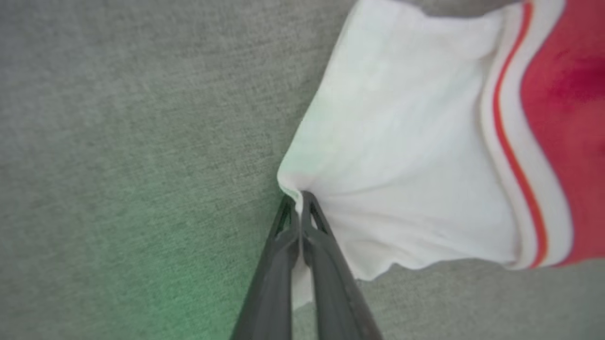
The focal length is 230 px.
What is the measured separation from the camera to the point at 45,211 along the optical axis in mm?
77

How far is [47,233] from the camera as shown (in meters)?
0.078

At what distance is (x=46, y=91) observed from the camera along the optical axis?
7.6 centimetres

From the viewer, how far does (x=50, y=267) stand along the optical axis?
80 mm

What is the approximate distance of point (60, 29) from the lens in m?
0.074
